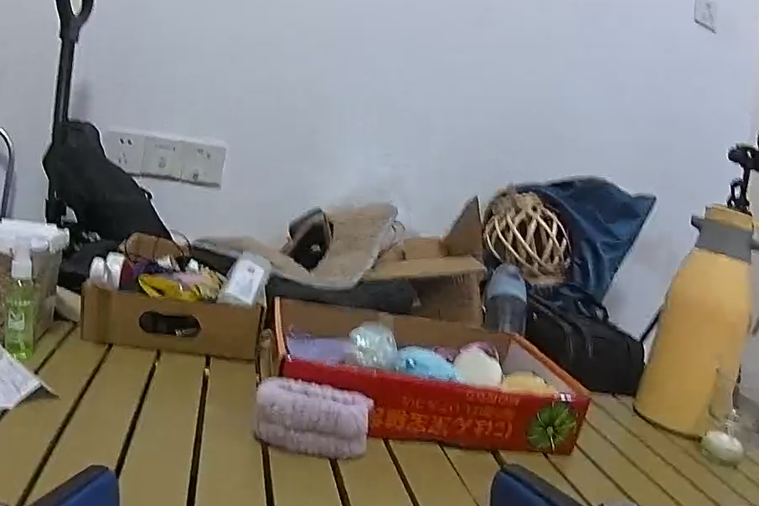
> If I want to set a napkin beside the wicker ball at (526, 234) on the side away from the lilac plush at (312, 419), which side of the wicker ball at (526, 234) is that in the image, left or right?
right
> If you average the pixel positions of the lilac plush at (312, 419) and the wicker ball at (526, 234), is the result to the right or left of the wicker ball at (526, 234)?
left
